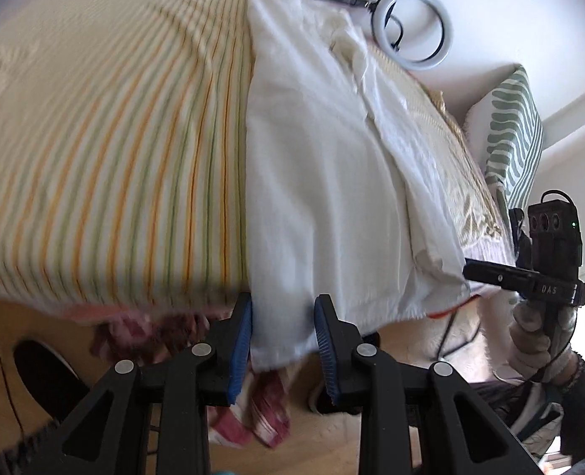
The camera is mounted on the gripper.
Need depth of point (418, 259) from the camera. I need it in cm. The camera is 17.6 centimetres from point (418, 259).
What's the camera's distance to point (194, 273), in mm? I'd say 108 millimetres.
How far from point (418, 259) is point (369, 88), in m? Estimated: 0.193 metres.
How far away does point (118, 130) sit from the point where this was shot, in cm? I'd say 10.6 centimetres.
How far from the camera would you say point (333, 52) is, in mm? It's roughly 259 millimetres from the lens.
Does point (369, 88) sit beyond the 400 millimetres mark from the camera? No.
